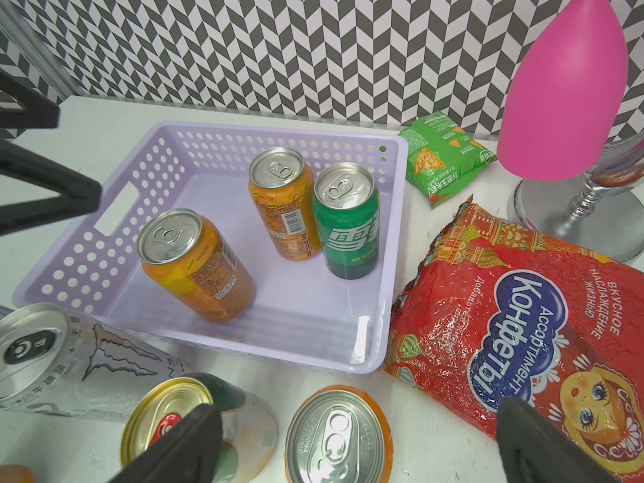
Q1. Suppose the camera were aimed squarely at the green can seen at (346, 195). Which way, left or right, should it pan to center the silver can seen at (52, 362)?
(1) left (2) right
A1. 1

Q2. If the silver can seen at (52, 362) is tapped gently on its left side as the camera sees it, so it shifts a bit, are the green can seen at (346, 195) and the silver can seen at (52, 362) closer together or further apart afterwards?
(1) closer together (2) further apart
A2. 1

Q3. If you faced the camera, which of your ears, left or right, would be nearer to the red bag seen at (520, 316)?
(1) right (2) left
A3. 2

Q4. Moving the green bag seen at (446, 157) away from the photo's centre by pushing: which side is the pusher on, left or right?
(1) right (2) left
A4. 2

